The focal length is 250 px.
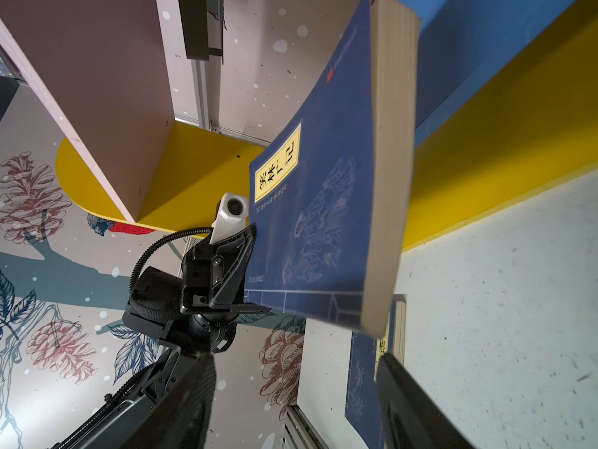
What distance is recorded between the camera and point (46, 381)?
0.602m

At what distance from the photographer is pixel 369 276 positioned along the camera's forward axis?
80 millimetres

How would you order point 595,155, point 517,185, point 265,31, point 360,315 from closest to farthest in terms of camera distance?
point 360,315, point 595,155, point 517,185, point 265,31

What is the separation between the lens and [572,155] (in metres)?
0.190

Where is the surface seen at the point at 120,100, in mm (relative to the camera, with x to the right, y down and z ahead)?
(-195, -127, 272)

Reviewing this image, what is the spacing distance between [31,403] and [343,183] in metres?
0.898

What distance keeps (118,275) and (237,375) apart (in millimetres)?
423

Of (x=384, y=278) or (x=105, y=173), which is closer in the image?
(x=384, y=278)

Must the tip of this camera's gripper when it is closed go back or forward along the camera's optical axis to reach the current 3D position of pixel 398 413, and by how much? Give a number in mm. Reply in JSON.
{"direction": "back", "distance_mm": 19}

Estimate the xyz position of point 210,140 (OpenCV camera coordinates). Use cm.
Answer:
(-16.9, -15.1, 48.0)

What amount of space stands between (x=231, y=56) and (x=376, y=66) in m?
0.626

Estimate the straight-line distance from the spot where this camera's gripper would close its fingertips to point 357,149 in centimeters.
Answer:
8.0

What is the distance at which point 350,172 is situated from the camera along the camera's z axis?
100 mm

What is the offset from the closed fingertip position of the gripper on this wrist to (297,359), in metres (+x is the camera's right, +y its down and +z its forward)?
(-0.003, 0.333, 0.674)

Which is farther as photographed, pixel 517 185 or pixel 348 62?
pixel 517 185

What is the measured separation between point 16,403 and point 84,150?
71.9cm

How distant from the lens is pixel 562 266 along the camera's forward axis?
0.199m

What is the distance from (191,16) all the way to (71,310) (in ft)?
2.343

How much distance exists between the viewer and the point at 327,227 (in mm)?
110

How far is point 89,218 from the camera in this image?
0.705 meters

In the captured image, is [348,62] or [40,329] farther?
[40,329]

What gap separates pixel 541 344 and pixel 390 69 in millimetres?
238

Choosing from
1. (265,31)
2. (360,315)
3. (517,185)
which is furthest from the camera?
(265,31)

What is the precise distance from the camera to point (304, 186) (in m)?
0.143

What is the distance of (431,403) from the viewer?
0.071 metres

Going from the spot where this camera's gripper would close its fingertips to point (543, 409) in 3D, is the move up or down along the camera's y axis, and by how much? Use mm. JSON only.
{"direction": "down", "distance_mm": 81}

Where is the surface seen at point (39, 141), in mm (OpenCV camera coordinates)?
(-742, -222, 709)
